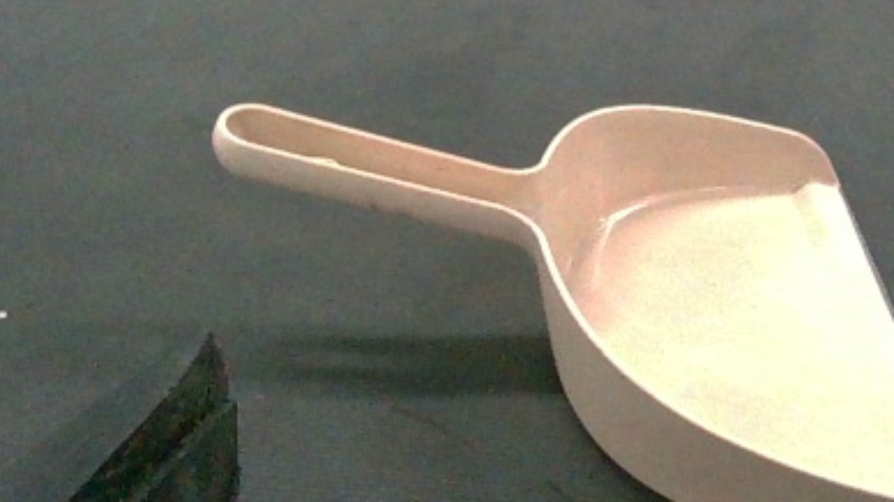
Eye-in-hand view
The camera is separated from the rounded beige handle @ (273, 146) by 37 centimeters.
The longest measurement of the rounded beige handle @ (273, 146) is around 12 centimeters.
